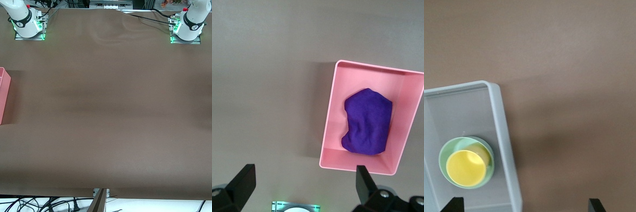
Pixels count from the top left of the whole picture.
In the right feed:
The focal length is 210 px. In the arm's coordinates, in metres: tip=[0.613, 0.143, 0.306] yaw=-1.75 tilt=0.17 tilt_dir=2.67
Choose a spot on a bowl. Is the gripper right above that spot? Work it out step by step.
Bowl: at (466, 142)
Spot straight below the gripper: (542, 114)
Error right in the picture ~ -0.172 m
Error up in the picture ~ -0.059 m
Picture right, in the arm's axes = (cos(yaw), sin(yaw)) = (cos(-1.75), sin(-1.75)) = (-0.178, -0.984)
Picture up, in the arm's axes = (-sin(yaw), cos(yaw)) = (0.984, -0.178)
Move = error right * picture right + error up * picture up = -0.172 * (-0.178, -0.984) + (-0.059) * (0.984, -0.178) = (-0.027, 0.180) m
Target = tip + move = (0.613, 0.143) + (-0.027, 0.180) = (0.586, 0.323) m
Distance to move = sqrt((-0.027)**2 + 0.180**2) = 0.182 m
Lined up (within 0.02 m)? 0.182 >= 0.02, so no
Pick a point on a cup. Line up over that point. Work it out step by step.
Cup: at (466, 168)
Spot straight below the gripper: (542, 114)
Error right in the picture ~ -0.156 m
Error up in the picture ~ -0.095 m
Picture right, in the arm's axes = (cos(yaw), sin(yaw)) = (cos(-1.75), sin(-1.75)) = (-0.178, -0.984)
Picture up, in the arm's axes = (-sin(yaw), cos(yaw)) = (0.984, -0.178)
Move = error right * picture right + error up * picture up = -0.156 * (-0.178, -0.984) + (-0.095) * (0.984, -0.178) = (-0.066, 0.170) m
Target = tip + move = (0.613, 0.143) + (-0.066, 0.170) = (0.547, 0.313) m
Distance to move = sqrt((-0.066)**2 + 0.170**2) = 0.182 m
Already lined up (within 0.02 m)? 0.182 >= 0.02, so no
